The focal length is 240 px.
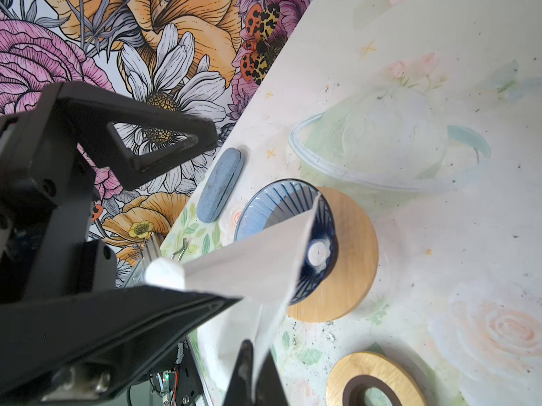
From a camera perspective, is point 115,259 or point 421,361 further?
point 421,361

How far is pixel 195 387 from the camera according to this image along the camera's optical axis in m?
0.413

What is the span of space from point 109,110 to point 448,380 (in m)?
0.351

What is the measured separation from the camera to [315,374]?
31.1 cm

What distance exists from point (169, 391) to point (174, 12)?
26.49 inches

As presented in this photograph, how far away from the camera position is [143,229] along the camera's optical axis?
64.2cm

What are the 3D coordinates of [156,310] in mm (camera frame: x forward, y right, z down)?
(74, -37, 33)

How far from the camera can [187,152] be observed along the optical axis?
158 millimetres

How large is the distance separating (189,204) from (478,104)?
54.0cm

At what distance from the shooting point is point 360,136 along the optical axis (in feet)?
1.219

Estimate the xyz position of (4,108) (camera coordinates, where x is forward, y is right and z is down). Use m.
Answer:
(0.382, -0.449, -0.151)

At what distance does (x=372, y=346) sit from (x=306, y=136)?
12.12 inches

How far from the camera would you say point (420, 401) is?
0.226 m

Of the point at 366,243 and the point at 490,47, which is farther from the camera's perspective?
the point at 490,47

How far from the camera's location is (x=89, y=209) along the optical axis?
0.134 metres

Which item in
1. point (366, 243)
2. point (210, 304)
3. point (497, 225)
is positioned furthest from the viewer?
point (497, 225)

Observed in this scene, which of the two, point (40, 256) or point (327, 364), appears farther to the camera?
point (327, 364)

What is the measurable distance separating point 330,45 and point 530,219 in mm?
379

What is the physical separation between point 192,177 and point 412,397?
592 mm

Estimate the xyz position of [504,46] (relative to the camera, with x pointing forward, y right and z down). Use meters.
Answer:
(0.300, 0.259, -0.164)

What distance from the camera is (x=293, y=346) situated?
338 millimetres

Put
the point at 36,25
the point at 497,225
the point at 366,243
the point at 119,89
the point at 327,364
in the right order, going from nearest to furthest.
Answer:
the point at 366,243
the point at 497,225
the point at 327,364
the point at 36,25
the point at 119,89

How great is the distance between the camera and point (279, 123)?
482mm
